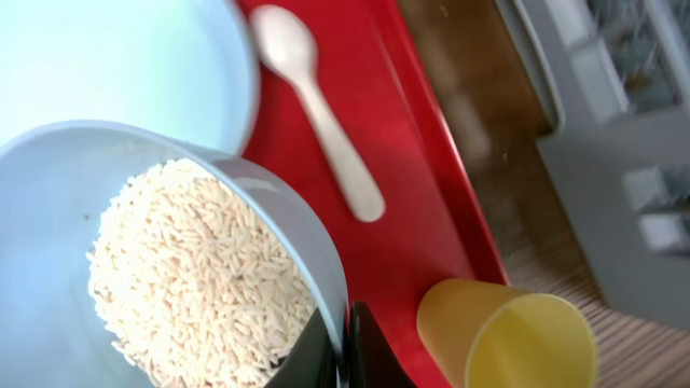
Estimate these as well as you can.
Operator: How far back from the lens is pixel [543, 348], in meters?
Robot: Around 0.206 m.
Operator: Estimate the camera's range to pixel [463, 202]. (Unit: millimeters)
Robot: Around 248 mm.
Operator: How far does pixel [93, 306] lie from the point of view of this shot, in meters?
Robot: Around 0.117 m.
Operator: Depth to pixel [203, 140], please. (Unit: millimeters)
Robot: Around 218 mm.
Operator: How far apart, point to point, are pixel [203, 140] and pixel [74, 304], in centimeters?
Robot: Around 12.6 cm.
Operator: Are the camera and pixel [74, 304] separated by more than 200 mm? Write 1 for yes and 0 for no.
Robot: 0
